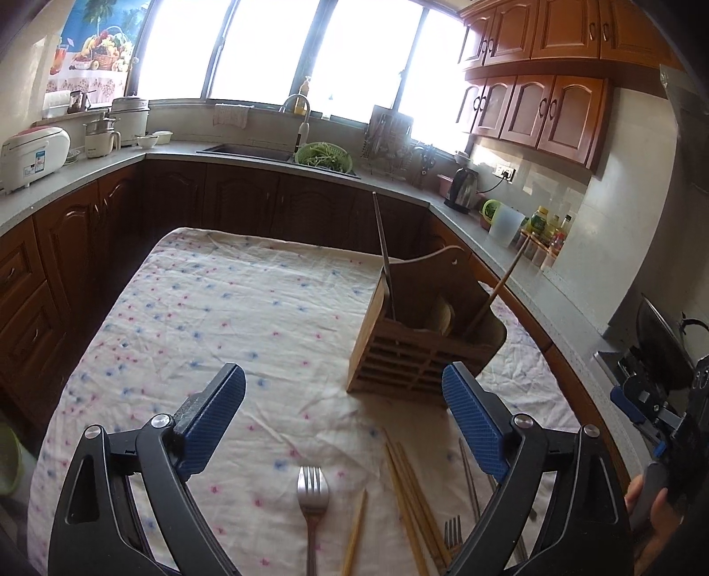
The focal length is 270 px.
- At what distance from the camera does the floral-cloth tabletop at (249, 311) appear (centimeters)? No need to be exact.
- Around 38 cm.
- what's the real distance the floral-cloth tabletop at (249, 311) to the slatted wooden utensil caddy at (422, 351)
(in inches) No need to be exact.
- Looks like 10 in.
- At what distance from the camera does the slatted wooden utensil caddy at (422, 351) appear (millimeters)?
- About 268 mm.
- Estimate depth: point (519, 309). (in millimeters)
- I'd say 628 mm.
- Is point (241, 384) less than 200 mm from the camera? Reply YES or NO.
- YES
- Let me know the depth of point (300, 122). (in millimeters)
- It's 1421 mm away.
